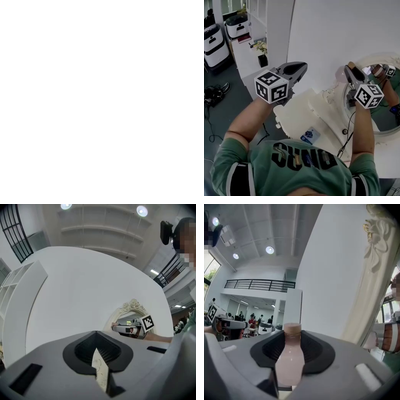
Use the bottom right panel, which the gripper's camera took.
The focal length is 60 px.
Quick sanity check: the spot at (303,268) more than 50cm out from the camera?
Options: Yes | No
Yes
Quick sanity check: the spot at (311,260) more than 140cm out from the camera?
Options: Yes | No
No
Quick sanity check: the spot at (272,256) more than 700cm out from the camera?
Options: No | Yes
No
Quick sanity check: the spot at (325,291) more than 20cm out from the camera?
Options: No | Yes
Yes
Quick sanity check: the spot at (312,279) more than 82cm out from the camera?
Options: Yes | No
No
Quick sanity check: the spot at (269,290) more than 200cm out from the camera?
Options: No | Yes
Yes
